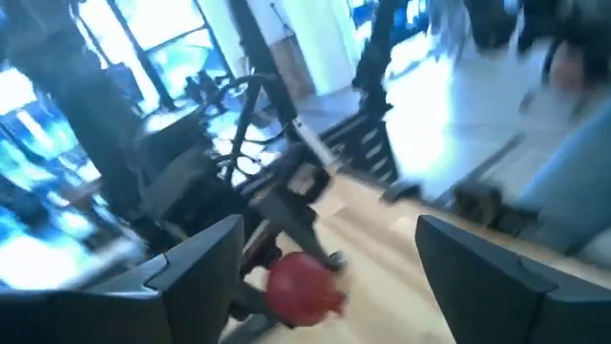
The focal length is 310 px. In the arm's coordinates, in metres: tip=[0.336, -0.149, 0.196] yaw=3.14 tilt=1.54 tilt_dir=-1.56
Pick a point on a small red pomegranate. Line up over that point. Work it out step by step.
Small red pomegranate: pixel (304, 295)
Spot straight below the gripper: below the image
Offset right in the image ≈ -0.044 m
Offset up in the image ≈ 0.054 m
Image right, in the arm's axes = (cos(yaw), sin(yaw)) = (cos(3.14), sin(3.14)) = (-1.000, 0.002)
Image up, in the arm's axes = (-sin(yaw), cos(yaw)) = (-0.002, -1.000)
Move = offset right × image right + offset up × image up = -0.044 × (-1.000, 0.002) + 0.054 × (-0.002, -1.000) = (0.044, -0.054) m
Goal = tip + move = (0.336, -0.149) + (0.044, -0.054) = (0.380, -0.203) m
Length of the move = √(0.044² + (-0.054)²) = 0.070 m
Lined up before the move (within 0.02 m)? 0.070 ≥ 0.02, so no
